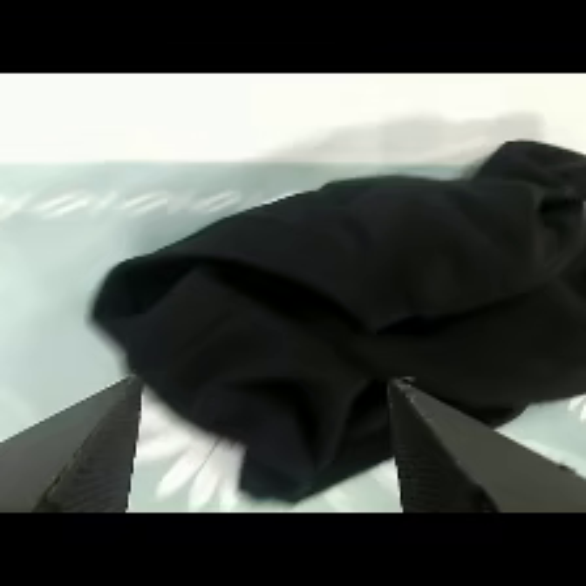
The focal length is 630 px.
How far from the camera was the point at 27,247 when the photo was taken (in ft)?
0.856

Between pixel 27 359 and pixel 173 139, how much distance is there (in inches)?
4.56

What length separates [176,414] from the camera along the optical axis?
1.035 ft

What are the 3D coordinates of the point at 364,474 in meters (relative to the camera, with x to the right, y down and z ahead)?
(0.057, 0.106, 0.388)

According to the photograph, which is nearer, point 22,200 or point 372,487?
point 22,200

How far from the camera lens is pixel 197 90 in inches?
10.76

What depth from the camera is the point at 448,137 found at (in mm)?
342

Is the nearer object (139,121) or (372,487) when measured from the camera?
(139,121)

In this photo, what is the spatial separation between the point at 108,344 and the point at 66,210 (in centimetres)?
6.5

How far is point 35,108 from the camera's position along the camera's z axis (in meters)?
0.247

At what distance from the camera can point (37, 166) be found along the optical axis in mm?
253

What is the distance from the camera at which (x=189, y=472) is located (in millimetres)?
331

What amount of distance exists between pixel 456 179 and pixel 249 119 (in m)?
0.129

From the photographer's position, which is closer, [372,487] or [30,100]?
[30,100]

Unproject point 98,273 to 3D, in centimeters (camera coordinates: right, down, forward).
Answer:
(-7.7, -1.3, 27.8)

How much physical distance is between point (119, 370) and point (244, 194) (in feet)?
0.334

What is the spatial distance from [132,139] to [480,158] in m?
0.199

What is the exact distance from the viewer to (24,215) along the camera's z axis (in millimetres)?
257

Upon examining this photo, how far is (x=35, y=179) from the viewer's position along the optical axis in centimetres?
25.5

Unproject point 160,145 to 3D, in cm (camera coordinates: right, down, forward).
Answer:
(-4.9, -6.9, 27.3)

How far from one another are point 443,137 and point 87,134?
0.619ft
